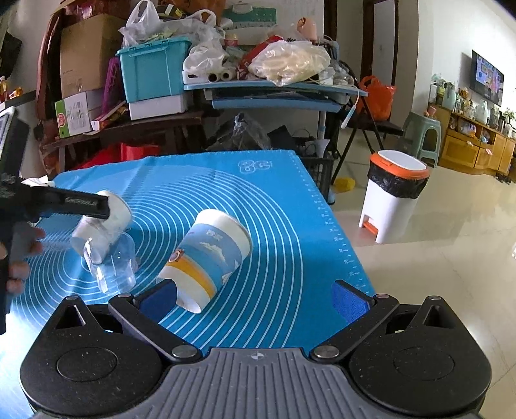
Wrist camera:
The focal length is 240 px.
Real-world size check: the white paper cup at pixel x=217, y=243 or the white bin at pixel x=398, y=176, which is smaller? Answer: The white paper cup.
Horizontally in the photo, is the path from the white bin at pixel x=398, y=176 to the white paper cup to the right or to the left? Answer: Left.
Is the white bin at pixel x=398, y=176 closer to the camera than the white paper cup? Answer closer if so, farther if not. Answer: Farther.
